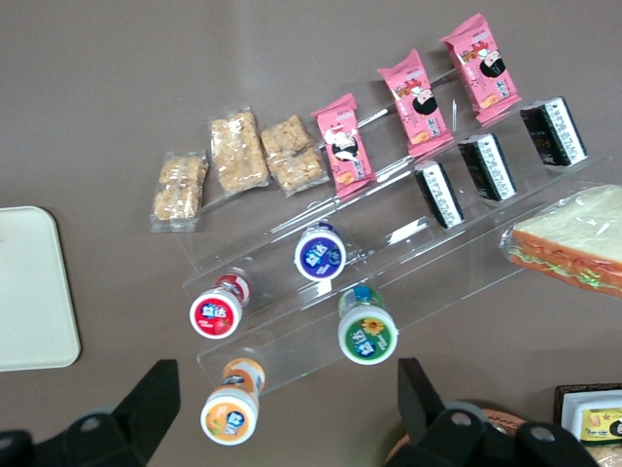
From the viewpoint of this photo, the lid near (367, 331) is 34.8 cm away.
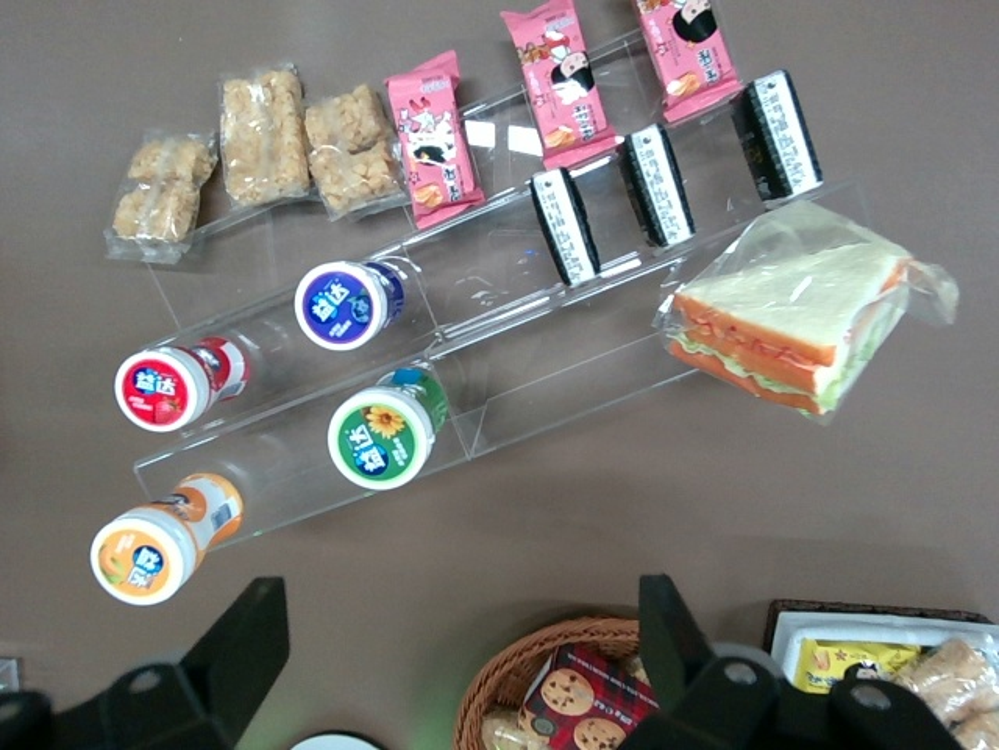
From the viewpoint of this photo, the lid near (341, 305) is 37.1 cm away.
